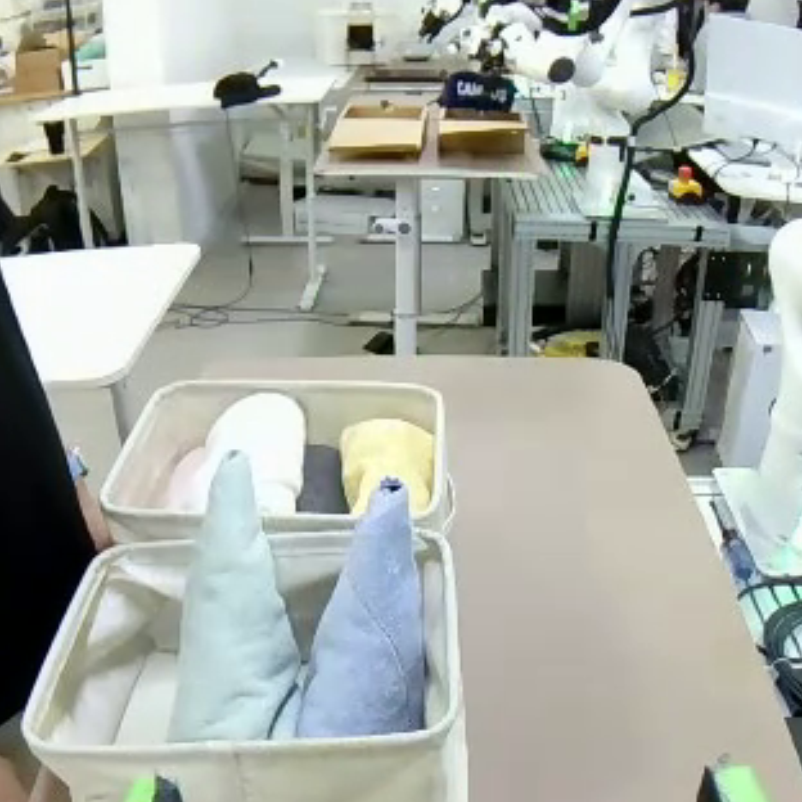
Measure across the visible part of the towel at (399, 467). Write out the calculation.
Actual size ≈ 8.3 cm
Endpoints: (343, 467), (433, 467)
Apparent size = 433 - 343 = 90 px
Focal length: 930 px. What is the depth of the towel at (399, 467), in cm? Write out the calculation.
Depth = focal length * actual size / apparent size = 930 * 8.3 / 90 = 85.8 cm
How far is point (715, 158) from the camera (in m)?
2.51
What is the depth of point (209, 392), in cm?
88.5
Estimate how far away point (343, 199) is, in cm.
427.5
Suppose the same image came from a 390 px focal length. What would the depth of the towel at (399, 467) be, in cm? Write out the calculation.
Depth = focal length * actual size / apparent size = 390 * 8.3 / 90 = 36.0 cm
